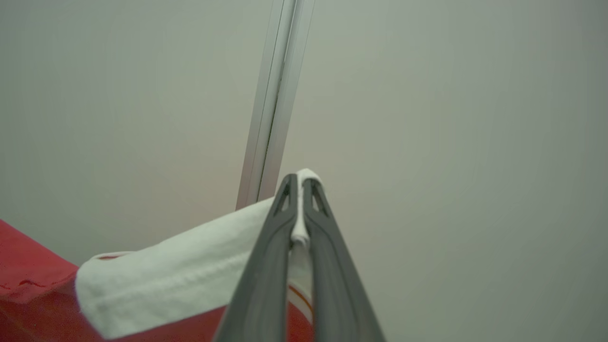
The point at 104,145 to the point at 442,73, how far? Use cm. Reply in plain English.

My estimate is 63.9 centimeters.

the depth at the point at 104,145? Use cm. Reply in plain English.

I'd estimate 45.2 centimeters.

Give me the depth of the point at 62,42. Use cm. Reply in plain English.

The camera is 43.9 centimeters from the point at 62,42.

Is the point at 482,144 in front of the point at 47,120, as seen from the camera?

yes

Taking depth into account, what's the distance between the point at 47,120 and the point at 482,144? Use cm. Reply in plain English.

Around 84.0 centimeters, point to point.

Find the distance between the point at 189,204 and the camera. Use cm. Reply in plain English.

Depth: 44.4 centimeters.

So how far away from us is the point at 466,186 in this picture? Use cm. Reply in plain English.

Roughly 38.6 centimeters from the viewpoint.

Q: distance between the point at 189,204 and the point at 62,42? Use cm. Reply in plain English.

Approximately 41.7 centimeters.

